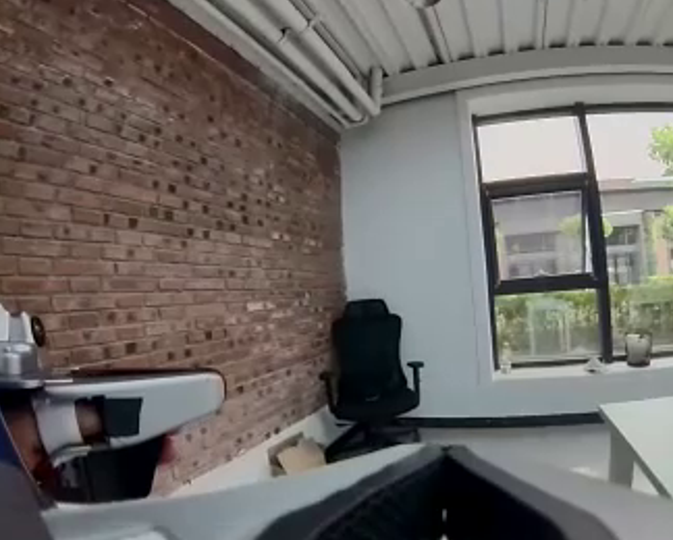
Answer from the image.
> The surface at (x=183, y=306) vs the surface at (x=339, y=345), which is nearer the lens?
the surface at (x=183, y=306)
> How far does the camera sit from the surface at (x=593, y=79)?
167 cm
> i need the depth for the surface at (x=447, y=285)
223 cm
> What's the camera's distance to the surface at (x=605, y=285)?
177 cm
